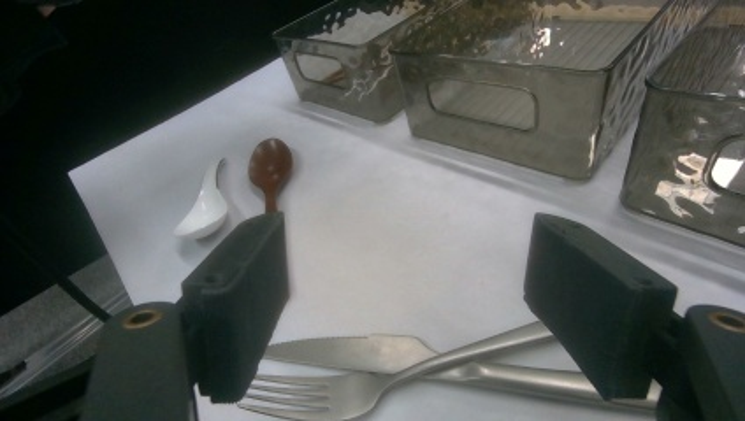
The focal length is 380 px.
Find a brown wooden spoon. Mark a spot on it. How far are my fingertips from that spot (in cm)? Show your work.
Where the fingertips would meet: pixel (402, 233), depth ≈ 11.2 cm
Brown wooden spoon: pixel (269, 165), depth ≈ 32.6 cm
Forward = object depth − fingertip depth = 32.6 − 11.2 = 21.4 cm
Right of the fingertips ≈ -9.6 cm
Down from the fingertips ≈ -4.5 cm
Straight-line distance = √(forward² + right² + down²) = √(21.4² + (-9.6)² + (-4.5)²) = 23.9 cm
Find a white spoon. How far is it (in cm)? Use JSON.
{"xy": [202, 221], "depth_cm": 30.9}
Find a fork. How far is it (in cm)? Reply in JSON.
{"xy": [343, 397], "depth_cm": 17.8}
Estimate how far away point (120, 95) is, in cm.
105.3
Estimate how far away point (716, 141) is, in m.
0.16
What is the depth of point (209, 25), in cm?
106.5
